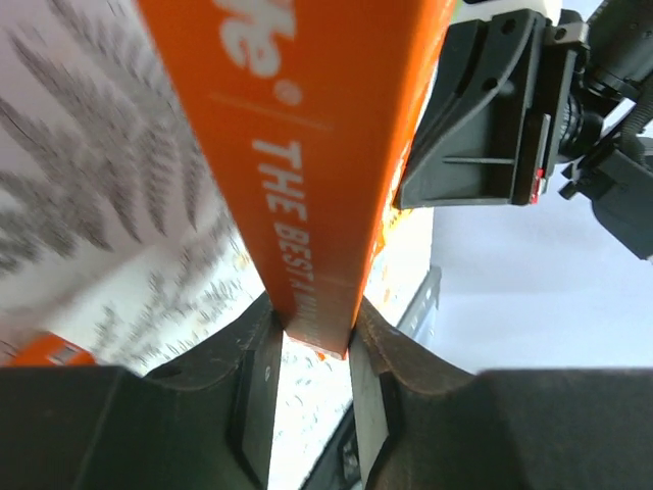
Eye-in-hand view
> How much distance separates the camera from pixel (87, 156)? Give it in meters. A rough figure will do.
approx. 0.14 m
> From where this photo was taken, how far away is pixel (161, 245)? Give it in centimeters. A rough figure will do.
approx. 17 cm
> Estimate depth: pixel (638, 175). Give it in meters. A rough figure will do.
approx. 0.25 m
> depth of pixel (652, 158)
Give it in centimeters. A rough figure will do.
approx. 25 cm
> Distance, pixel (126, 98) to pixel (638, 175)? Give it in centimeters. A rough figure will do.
approx. 29 cm
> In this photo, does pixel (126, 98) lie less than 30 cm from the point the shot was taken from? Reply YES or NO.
YES
